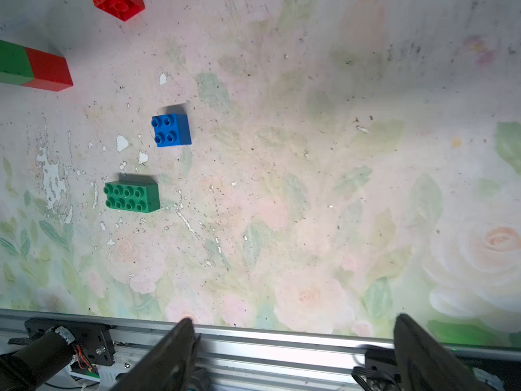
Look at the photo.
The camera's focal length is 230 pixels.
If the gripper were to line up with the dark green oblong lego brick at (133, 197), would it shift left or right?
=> left
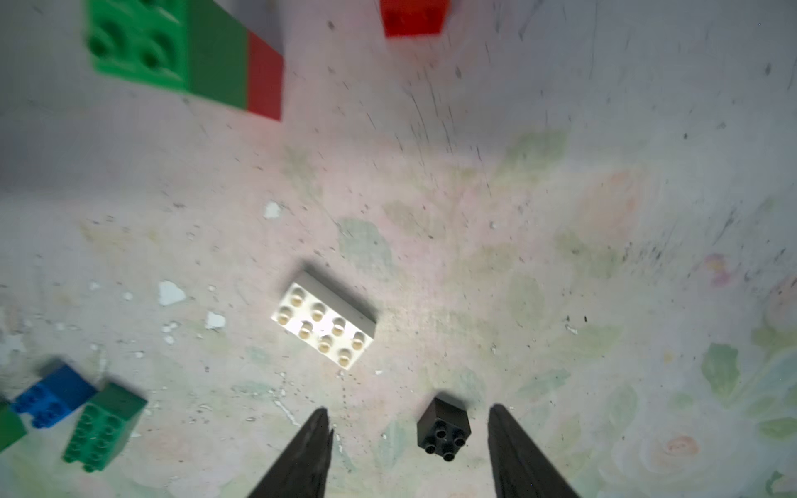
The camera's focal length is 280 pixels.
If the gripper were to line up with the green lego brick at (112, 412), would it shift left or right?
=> left
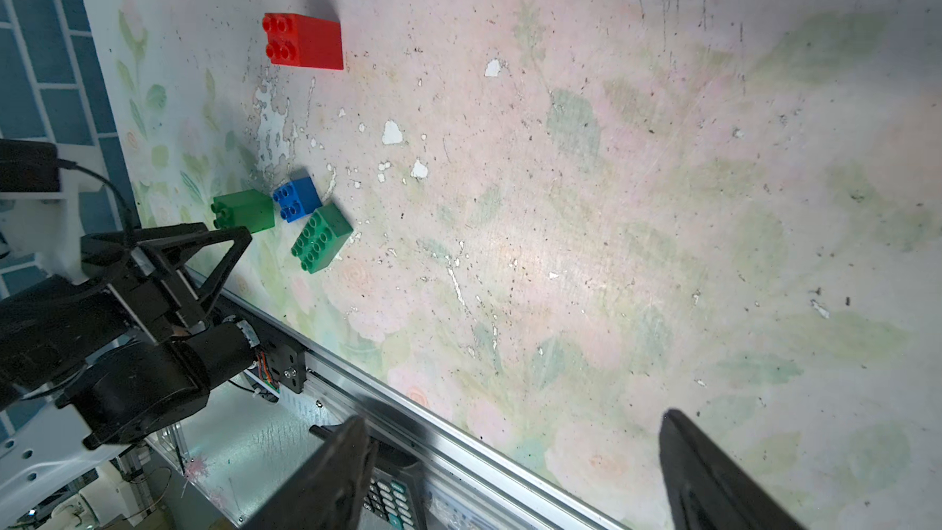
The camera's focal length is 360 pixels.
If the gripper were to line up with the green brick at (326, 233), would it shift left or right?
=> left
